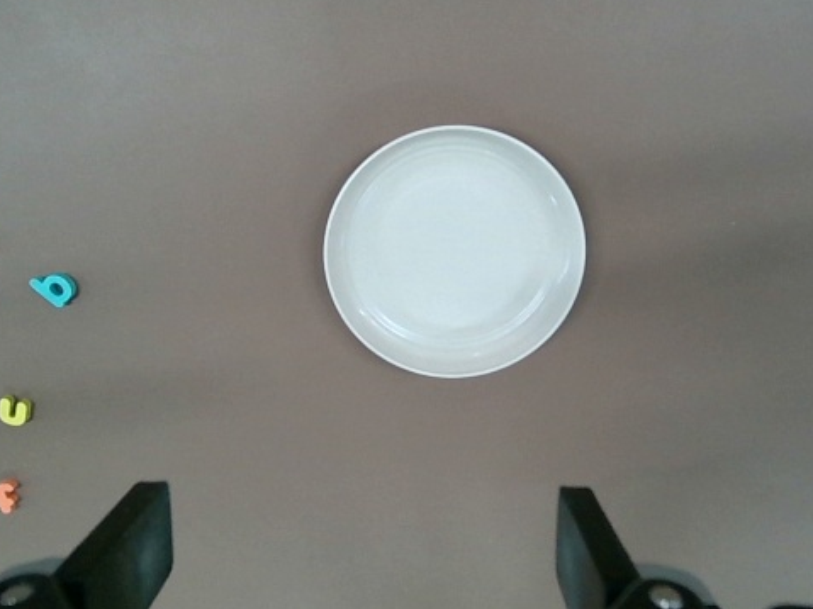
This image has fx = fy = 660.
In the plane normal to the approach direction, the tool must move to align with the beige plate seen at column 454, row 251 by 0.046 m right and 0.027 m up.
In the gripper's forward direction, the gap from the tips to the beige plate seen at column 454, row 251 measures 0.359 m.
